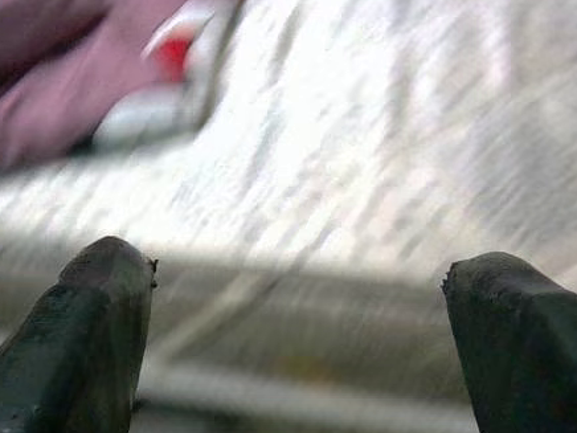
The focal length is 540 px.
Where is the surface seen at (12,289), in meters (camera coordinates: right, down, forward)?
(-0.147, 0.039, 0.276)

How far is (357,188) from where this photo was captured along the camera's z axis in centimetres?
28.1

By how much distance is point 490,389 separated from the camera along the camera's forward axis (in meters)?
0.085

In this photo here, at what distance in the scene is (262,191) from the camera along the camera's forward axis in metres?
0.287

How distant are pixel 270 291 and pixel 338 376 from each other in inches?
2.13

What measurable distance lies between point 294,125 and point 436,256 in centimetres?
11.9

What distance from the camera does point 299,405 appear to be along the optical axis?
27.4 centimetres

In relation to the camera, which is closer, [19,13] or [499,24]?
[19,13]

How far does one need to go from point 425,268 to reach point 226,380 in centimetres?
11.5

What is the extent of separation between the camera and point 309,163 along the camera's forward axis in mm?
297

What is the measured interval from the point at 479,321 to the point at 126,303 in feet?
0.186

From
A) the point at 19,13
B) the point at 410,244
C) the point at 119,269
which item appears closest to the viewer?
the point at 119,269

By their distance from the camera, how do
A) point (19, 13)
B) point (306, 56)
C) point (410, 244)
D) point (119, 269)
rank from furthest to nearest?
point (306, 56) → point (19, 13) → point (410, 244) → point (119, 269)

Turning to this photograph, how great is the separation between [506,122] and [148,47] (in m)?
0.216

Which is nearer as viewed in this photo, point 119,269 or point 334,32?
point 119,269

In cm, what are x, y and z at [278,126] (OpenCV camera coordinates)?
(-0.6, -5.2, 32.0)

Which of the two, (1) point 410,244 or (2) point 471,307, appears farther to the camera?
(1) point 410,244

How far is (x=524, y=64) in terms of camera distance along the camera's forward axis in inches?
13.31

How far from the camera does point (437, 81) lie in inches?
13.18

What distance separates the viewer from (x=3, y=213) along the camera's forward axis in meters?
0.290

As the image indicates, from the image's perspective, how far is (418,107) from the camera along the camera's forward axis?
319 millimetres

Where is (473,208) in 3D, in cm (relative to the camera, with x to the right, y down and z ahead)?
(8.8, -0.4, 26.6)

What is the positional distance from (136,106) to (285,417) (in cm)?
19.4
